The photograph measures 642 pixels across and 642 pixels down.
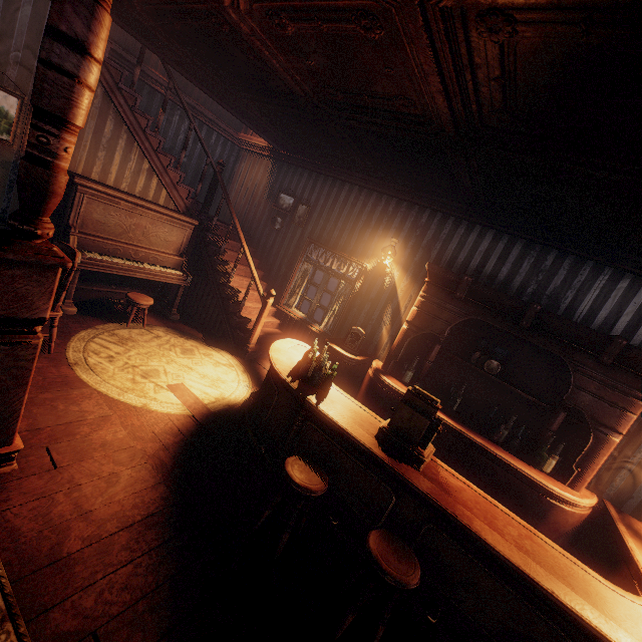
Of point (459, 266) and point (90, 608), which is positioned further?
point (459, 266)

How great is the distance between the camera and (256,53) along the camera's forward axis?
346 cm

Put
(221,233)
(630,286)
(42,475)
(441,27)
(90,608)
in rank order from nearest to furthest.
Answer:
1. (90,608)
2. (441,27)
3. (42,475)
4. (630,286)
5. (221,233)

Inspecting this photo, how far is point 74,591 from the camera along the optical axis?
6.18 ft

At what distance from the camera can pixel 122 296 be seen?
226 inches

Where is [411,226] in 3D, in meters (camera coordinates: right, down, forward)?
(1.62, -1.69, 5.72)

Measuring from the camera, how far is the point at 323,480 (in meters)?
2.62

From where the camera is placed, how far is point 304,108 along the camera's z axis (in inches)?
171

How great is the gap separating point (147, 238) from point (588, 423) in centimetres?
706

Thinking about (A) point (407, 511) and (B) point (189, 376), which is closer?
(A) point (407, 511)

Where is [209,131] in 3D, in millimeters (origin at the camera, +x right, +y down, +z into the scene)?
(-2557, -4324, 7340)

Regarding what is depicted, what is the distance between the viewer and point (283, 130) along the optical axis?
18.8 ft

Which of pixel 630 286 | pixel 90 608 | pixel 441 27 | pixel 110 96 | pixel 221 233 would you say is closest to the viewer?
pixel 90 608

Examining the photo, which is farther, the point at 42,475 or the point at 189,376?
the point at 189,376

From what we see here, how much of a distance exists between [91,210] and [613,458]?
26.3 feet

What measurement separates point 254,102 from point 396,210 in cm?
292

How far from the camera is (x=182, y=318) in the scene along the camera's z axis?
6.34 metres

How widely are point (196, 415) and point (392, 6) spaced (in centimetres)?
406

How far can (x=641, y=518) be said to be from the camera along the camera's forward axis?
13.2 ft

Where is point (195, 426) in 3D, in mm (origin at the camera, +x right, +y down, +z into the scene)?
(-1422, 1195, 3625)

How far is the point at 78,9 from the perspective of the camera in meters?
1.61

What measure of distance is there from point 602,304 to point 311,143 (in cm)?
513

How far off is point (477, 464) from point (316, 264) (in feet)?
14.7
